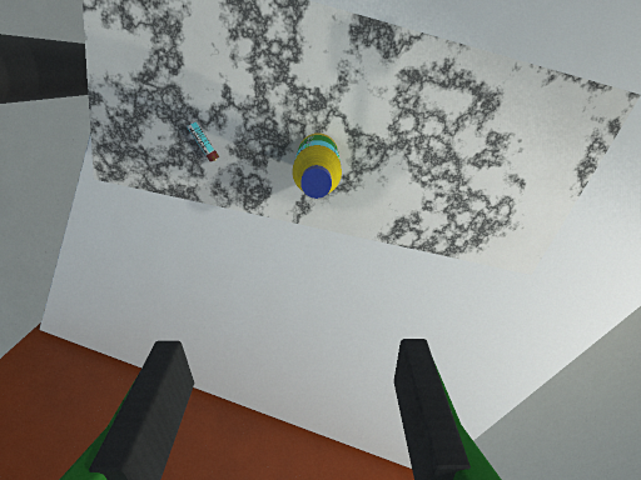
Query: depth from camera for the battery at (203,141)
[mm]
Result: 429
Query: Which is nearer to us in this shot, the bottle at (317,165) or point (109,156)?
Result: bottle at (317,165)
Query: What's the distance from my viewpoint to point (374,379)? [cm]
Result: 63.4
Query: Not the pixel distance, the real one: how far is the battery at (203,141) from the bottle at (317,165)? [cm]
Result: 18.1
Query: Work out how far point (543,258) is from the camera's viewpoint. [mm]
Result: 516
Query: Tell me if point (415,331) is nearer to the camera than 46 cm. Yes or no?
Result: No
